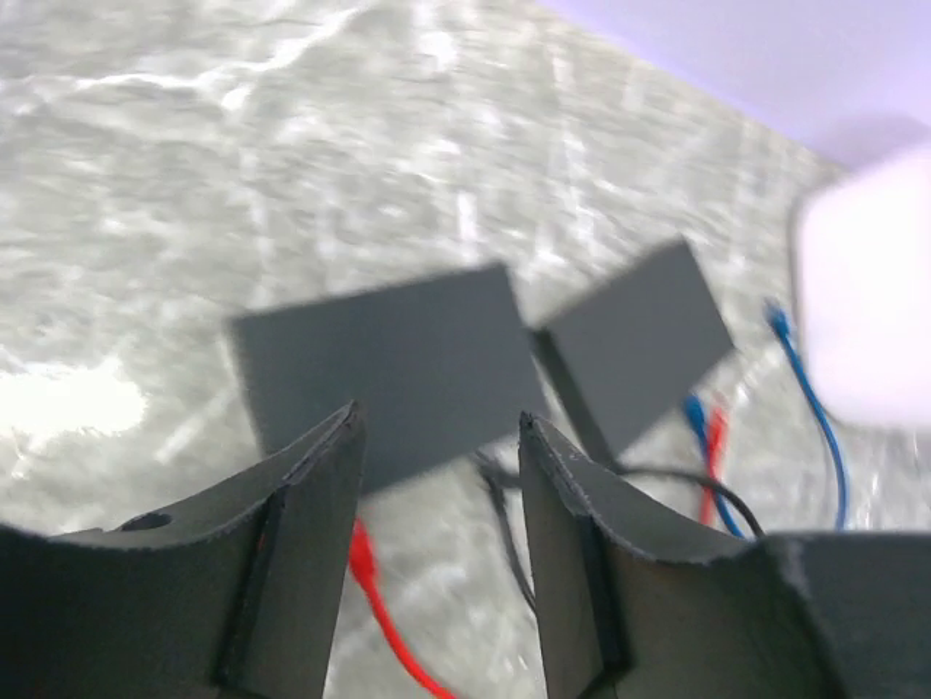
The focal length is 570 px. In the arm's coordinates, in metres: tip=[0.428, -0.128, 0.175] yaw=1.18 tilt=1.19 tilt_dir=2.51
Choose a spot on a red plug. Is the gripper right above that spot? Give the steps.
Red plug: pixel (364, 567)
Spot straight below the gripper: (288, 451)
Gap right in the picture ≈ 0.037 m
Gap up in the picture ≈ -0.054 m
Picture right, in the arm's axes = (cos(yaw), sin(yaw)) = (cos(1.18), sin(1.18)) = (0.381, 0.925)
Picture up, in the arm's axes = (-sin(yaw), cos(yaw)) = (-0.925, 0.381)
Move = gap right × picture right + gap up × picture up = 0.037 × (0.381, 0.925) + (-0.054) × (-0.925, 0.381) = (0.064, 0.014) m
Goal = tip + move = (0.428, -0.128) + (0.064, 0.014) = (0.492, -0.114) m
Length of the move = √(0.064² + 0.014²) = 0.066 m
Lined up (within 0.02 m)? 0.066 ≥ 0.02, so no
